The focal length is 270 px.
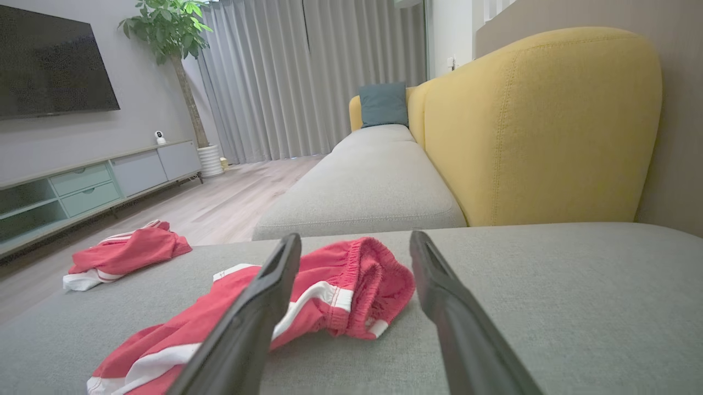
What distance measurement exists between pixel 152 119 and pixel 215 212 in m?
1.738

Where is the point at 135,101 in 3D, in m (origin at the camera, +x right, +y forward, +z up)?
(-2.193, 2.660, 1.202)

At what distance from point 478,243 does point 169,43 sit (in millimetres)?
3750

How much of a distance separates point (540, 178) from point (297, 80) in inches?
144.96

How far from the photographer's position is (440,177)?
90.4cm

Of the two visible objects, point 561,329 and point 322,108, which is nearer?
point 561,329

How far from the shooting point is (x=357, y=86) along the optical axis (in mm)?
3498

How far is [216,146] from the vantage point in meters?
3.372

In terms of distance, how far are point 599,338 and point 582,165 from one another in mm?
394

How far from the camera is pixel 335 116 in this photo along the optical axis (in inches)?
144.59

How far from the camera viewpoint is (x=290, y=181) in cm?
255.2

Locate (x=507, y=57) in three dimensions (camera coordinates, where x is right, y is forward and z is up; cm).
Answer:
(29.2, 49.9, 30.6)

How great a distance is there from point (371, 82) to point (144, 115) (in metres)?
2.605

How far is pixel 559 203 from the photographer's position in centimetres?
52.0

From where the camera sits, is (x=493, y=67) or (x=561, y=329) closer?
(x=561, y=329)

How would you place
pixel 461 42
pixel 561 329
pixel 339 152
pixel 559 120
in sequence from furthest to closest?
pixel 461 42 > pixel 339 152 > pixel 559 120 > pixel 561 329

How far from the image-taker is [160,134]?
2877mm

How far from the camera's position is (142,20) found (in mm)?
2582

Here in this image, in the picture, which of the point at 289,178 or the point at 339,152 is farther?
the point at 289,178

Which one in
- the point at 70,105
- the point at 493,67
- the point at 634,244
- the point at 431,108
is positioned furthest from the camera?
the point at 70,105

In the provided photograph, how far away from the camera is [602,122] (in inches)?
17.97

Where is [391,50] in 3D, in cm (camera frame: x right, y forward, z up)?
(48.5, 330.5, 208.8)

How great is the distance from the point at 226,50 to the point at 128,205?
2.359m
